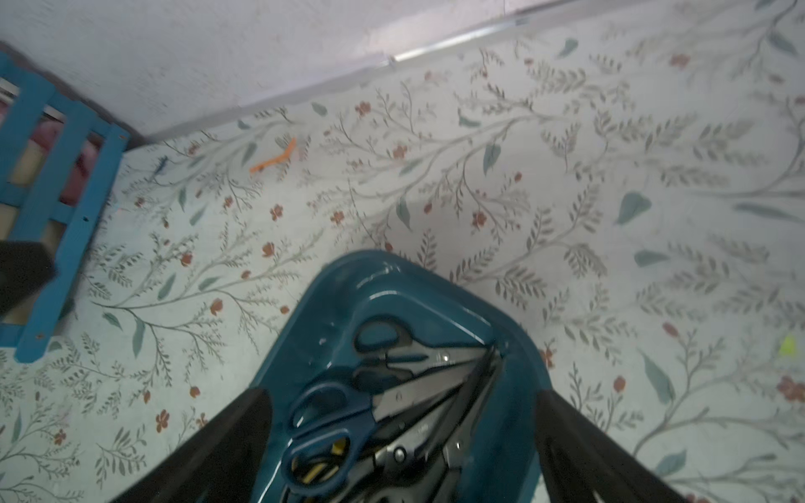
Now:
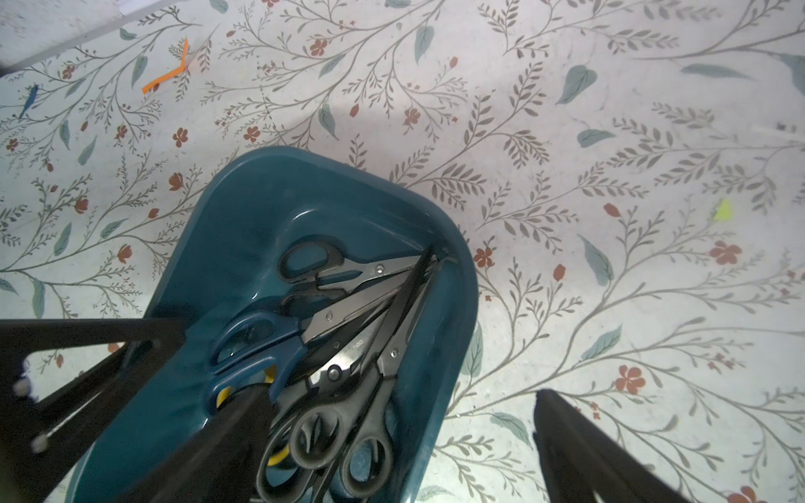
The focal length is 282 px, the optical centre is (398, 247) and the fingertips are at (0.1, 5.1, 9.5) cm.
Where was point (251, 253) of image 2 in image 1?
[331, 325]
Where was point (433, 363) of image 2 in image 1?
[495, 460]
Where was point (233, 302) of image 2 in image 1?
[310, 368]
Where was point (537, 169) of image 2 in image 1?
[596, 281]
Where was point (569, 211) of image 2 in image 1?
[628, 325]
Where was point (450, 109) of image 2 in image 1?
[513, 216]
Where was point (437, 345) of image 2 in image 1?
[500, 442]
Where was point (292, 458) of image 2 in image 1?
out of view
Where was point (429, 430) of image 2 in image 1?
out of view
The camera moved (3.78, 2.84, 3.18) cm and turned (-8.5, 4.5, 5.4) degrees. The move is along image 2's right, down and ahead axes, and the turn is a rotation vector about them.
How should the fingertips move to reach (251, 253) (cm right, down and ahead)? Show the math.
Same point in image 1: (331, 325)
Lens distortion: small
With the camera's turn undone = (331, 325) rotated by (8.5, -4.5, -5.4) degrees = (315, 289)
Disparity in x = 315 - 251 = 64 px
Pixels from centre = 315 - 398 = -83 px
Depth = (focal length * move right - pixels from centre * move ahead) / disparity = (282 * 3.78 - (-83) * 3.18) / 64 = (1065.96 - (-263.94)) / 64 = 1329.9 / 64 = 20.8 cm
Right of the camera = (x - centre x) * depth / focal length = (251 - 398) * 20.8 / 282 = -10.8 cm
Down from the camera = (y - centre y) * depth / focal length = (253 - 247) * 20.8 / 282 = 0.4 cm
Offset = (right, down, depth) - fingertips = (-10.8, 0.4, 20.8) - (0.1, 5.1, 9.5) = (-10.9, -4.7, 11.3) cm
Between the fingers? no
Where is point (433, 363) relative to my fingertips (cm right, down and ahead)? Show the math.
Same point in image 1: (495, 460)
Lens distortion: small
With the camera's turn undone = (495, 460) rotated by (8.5, -4.5, -5.4) degrees = (479, 389)
Disparity in x = 479 - 433 = 46 px
Pixels from centre = 479 - 398 = 81 px
Depth = (focal length * move right - pixels from centre * move ahead) / disparity = (282 * 3.78 - 81 * 3.18) / 46 = (1065.96 - 257.58) / 46 = 808.38 / 46 = 17.6 cm
Right of the camera ~ 2.2 cm
Down from the camera ~ 6.8 cm
Offset = (right, down, depth) - fingertips = (2.2, 6.8, 17.6) - (0.1, 5.1, 9.5) = (2.1, 1.7, 8.1) cm
Between the fingers? no
